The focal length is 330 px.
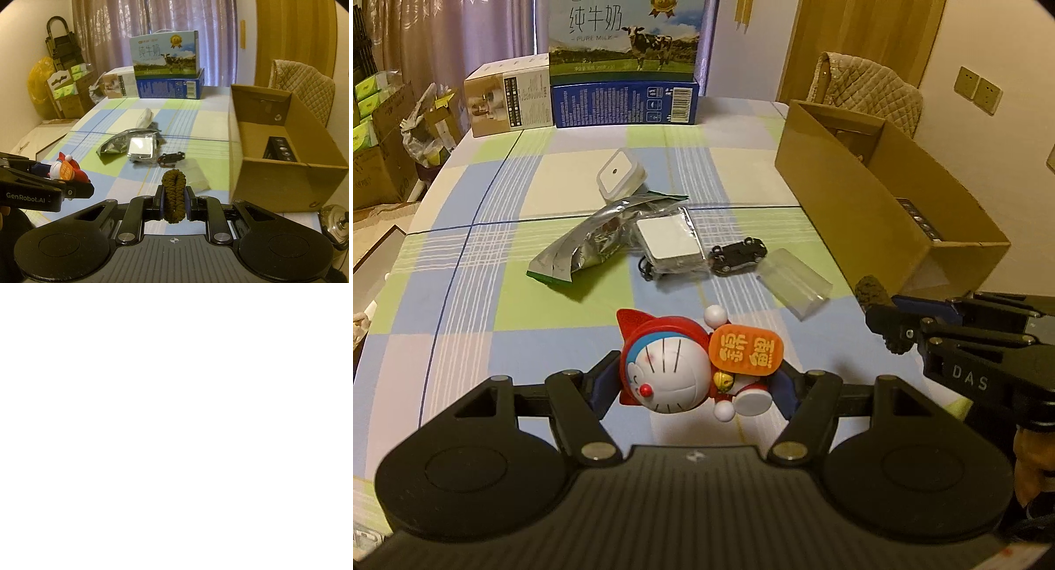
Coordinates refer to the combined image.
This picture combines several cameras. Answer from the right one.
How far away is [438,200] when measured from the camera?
1.312 feet

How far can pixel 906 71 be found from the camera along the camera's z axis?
724 mm

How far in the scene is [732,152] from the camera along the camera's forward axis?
22.13 inches

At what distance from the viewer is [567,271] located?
0.969 feet

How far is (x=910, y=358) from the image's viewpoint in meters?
0.311

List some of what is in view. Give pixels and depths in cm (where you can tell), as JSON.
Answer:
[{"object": "black toy car", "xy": [740, 255], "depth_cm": 36.7}, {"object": "white square box", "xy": [671, 242], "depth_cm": 34.0}, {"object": "clear plastic case", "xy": [797, 281]}, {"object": "white lidded container", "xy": [621, 176], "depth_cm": 40.5}, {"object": "silver foil pouch", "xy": [586, 240], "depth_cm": 31.3}]

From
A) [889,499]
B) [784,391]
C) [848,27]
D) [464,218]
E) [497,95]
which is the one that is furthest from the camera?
[848,27]

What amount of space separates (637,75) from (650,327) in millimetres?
563

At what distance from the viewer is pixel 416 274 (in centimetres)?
31.2

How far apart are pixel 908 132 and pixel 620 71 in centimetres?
91.3

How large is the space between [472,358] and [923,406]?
0.342m

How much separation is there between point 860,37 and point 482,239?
1.008 m

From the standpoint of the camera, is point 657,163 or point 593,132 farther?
point 593,132

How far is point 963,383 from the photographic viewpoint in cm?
11.0

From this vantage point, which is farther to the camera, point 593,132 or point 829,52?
point 829,52

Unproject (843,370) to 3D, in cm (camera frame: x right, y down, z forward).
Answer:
(15.1, 9.3, 29.9)

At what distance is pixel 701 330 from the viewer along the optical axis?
0.452 ft

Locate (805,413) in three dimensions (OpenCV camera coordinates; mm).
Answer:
(28, 35, 76)
